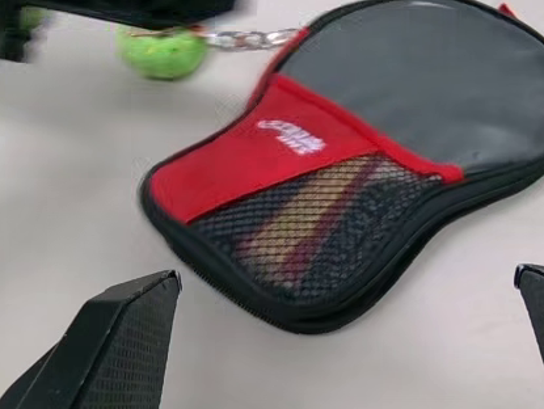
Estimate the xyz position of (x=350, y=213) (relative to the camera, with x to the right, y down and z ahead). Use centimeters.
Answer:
(3.7, 0.4, 24.2)

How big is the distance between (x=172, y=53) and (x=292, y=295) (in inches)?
7.14

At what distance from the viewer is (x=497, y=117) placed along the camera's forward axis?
28.7 centimetres

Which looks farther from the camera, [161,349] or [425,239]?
[425,239]

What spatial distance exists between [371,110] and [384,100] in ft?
0.041

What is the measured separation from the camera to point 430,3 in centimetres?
35.4

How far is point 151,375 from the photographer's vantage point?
0.087 m

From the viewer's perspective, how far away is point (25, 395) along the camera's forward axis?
0.062 m

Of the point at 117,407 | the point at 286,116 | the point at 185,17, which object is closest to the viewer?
the point at 117,407

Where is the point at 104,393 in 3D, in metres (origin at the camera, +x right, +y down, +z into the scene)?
(-0.022, 0.025, 0.067)

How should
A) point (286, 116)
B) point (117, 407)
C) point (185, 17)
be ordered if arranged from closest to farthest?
point (117, 407)
point (185, 17)
point (286, 116)

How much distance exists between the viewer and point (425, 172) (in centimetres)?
25.5

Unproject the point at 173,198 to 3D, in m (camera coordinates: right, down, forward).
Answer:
(-0.047, -0.003, 0.253)

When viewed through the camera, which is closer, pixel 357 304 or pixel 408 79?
pixel 357 304

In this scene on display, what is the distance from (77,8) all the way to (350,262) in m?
0.146

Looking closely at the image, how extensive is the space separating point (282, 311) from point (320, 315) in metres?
0.016

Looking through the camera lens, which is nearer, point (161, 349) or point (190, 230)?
point (161, 349)

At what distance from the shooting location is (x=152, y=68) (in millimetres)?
323

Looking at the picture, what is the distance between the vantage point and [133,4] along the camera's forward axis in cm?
19.3

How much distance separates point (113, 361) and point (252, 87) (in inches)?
11.48

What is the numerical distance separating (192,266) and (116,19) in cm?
11.2

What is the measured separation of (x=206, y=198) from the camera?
250 mm

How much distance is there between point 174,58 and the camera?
1.062 feet
